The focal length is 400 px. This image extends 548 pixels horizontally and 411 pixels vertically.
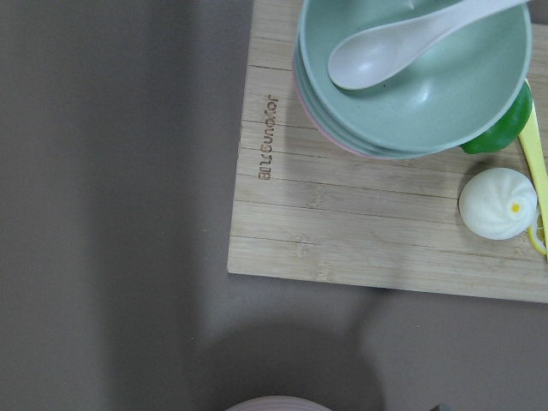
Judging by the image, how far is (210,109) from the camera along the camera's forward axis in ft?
1.123

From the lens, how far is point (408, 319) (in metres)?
0.367

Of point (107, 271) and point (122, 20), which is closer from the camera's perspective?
point (122, 20)

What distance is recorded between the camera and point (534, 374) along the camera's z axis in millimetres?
376

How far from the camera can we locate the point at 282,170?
1.097ft

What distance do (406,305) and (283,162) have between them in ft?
0.574

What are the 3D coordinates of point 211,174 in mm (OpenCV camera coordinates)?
(-56, -26, 348)

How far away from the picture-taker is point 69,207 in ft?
1.138

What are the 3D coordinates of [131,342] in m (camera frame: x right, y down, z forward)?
(-0.131, 0.127, 0.361)

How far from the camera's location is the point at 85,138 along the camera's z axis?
34.1 cm

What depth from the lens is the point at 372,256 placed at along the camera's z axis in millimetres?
345

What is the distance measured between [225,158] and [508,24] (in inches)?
8.83

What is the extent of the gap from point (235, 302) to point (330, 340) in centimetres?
9.4

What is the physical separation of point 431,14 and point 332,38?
61 millimetres

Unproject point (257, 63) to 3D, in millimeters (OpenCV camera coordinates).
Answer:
(-15, -115, 324)

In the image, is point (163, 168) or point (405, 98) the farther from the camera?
point (163, 168)

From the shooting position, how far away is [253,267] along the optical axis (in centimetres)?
34.3

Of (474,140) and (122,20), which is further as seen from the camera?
(122,20)

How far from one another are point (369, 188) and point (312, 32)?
0.490ft

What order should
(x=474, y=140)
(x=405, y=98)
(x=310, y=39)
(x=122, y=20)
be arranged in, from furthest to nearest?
(x=122, y=20), (x=474, y=140), (x=405, y=98), (x=310, y=39)

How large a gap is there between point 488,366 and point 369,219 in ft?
0.616

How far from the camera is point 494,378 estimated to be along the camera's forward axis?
376 mm

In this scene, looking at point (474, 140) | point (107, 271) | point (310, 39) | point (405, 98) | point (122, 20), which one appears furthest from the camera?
point (107, 271)
